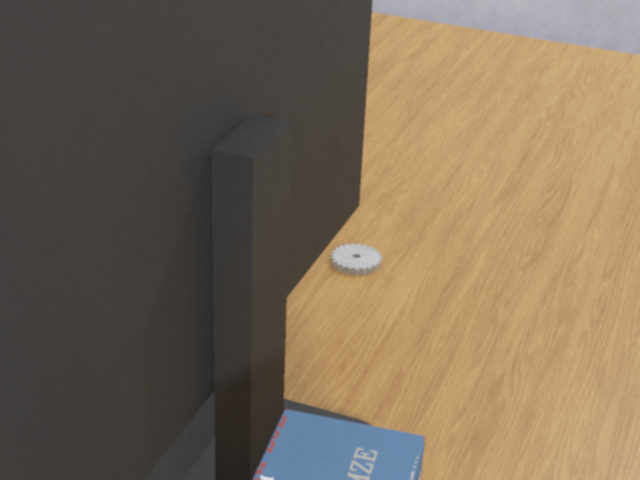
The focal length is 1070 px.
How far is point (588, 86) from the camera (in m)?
1.477
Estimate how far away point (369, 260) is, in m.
1.026
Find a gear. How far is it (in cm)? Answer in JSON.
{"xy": [356, 259], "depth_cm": 102.7}
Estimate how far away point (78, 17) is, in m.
0.438
